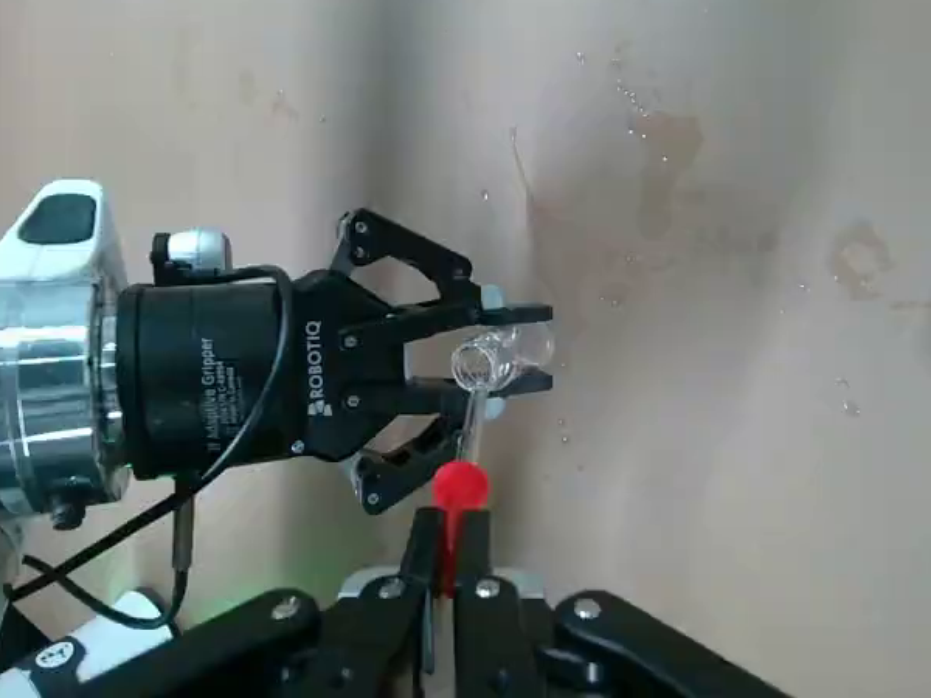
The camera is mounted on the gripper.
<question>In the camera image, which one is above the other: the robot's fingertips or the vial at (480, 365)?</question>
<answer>The vial at (480, 365)</answer>
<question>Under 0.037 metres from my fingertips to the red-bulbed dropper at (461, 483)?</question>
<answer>Yes</answer>
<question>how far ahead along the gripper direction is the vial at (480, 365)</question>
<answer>4.4 inches</answer>
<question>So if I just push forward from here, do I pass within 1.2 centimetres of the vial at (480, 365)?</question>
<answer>No</answer>
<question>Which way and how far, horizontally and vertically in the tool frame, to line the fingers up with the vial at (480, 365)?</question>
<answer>Right by 0.2 inches, then up by 1.0 inches</answer>
